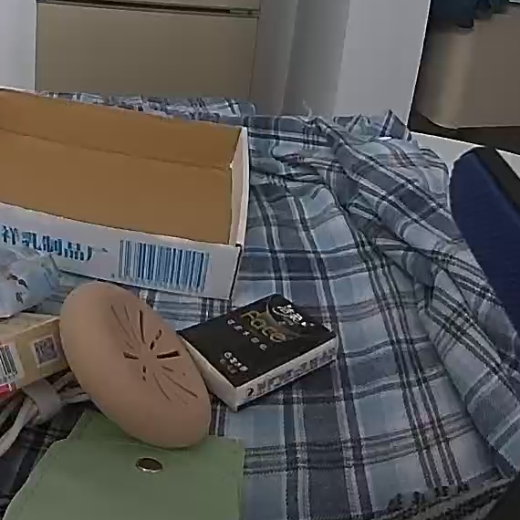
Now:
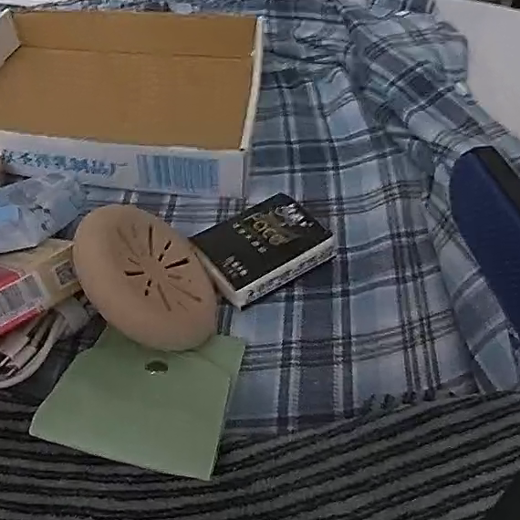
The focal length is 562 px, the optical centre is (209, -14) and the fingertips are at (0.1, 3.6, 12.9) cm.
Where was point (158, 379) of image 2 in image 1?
[152, 477]
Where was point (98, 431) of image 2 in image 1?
out of view
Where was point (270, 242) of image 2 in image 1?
[270, 339]
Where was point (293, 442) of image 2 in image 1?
out of view
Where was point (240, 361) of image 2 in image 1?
[242, 464]
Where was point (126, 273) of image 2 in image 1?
[122, 352]
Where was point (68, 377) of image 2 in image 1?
[42, 469]
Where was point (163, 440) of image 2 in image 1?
out of view
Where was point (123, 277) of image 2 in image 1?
[120, 356]
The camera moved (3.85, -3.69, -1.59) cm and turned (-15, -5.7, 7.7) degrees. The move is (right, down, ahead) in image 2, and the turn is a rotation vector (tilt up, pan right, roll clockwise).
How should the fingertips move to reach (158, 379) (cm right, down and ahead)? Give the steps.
Match in image 1: (152, 477)
Lens distortion: too large to triangulate
Estimated depth ≈ 19.4 cm
Right of the camera ≈ -2.2 cm
Down from the camera ≈ 16.6 cm
From the fingertips = (right, down, depth) - fingertips = (-2.2, 16.6, 19.4) - (0.1, 3.6, 12.9) = (-2.3, 13.0, 6.5) cm
Would the fingertips close on that exact spot? no
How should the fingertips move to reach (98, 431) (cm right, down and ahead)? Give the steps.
Match in image 1: out of view, so can't triangulate
Estimated depth ≈ 15.8 cm
Right of the camera ≈ -4.2 cm
Down from the camera ≈ 16.6 cm
From the fingertips = (right, down, depth) - fingertips = (-4.2, 16.6, 15.8) - (0.1, 3.6, 12.9) = (-4.3, 13.0, 2.9) cm
Would the fingertips close on that exact spot? no
